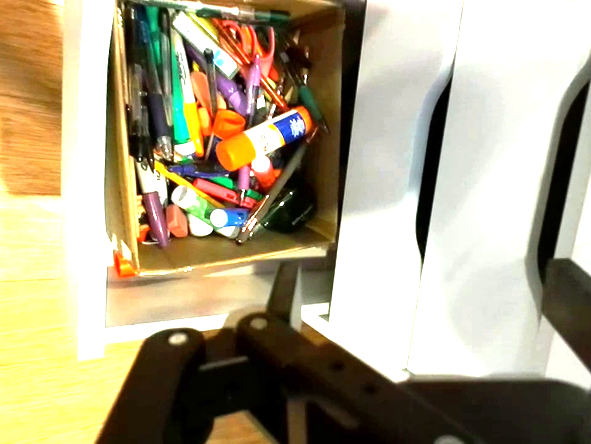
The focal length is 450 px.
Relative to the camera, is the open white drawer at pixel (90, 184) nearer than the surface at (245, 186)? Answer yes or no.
Yes
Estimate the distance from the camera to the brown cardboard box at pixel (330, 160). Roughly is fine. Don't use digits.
Forty-five centimetres
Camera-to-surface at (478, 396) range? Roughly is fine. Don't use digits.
Nine centimetres
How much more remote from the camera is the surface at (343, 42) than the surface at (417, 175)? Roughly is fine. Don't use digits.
Ten centimetres
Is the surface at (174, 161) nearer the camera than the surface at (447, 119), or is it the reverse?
The surface at (447, 119)
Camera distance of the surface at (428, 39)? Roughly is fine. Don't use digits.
Thirty-two centimetres
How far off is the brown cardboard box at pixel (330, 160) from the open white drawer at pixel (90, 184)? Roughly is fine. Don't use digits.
Twenty-two centimetres
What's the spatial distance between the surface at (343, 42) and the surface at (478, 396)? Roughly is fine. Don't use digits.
Forty-two centimetres
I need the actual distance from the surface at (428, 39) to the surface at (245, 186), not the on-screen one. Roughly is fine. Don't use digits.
Twenty-one centimetres
